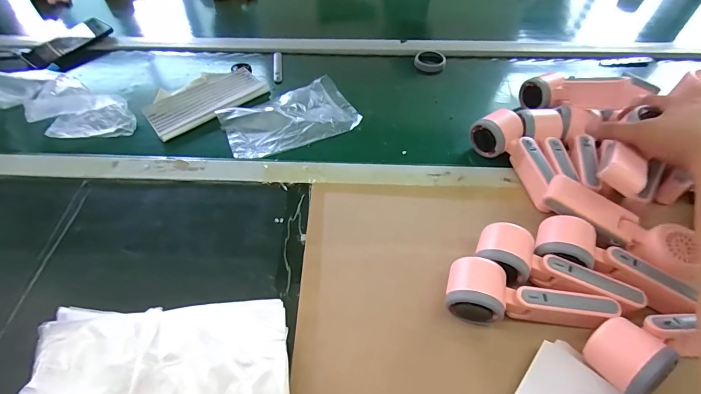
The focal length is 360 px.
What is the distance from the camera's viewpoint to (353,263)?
0.439 metres

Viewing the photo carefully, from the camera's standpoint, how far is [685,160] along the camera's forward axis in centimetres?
39.1

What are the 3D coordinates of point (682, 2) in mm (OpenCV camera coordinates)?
(908, -533, 1022)

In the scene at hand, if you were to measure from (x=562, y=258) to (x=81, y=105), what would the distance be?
74.7 centimetres

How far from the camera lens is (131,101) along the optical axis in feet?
2.002

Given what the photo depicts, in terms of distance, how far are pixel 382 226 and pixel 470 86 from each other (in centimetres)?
35.2

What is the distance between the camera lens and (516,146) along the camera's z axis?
51.4cm

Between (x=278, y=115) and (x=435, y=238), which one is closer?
(x=435, y=238)

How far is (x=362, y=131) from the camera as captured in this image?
1.929ft

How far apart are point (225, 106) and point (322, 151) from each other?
198 mm

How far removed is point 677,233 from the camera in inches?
15.70

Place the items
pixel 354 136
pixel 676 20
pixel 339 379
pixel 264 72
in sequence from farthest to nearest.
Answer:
1. pixel 676 20
2. pixel 264 72
3. pixel 354 136
4. pixel 339 379

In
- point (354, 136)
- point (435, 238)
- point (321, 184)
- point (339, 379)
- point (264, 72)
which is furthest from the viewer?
point (264, 72)

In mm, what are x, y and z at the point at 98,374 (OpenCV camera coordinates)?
(-215, 152, 302)

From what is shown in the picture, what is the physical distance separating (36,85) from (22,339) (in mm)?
467

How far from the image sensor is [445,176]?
1.725ft

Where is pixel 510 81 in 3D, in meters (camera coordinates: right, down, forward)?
(0.294, -0.214, 0.679)

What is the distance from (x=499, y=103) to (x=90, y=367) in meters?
0.662

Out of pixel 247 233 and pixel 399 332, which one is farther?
pixel 247 233

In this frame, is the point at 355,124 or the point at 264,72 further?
the point at 264,72

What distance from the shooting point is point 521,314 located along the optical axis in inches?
15.44

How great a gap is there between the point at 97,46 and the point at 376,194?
25.40 inches

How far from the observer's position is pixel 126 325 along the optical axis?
1.093 ft
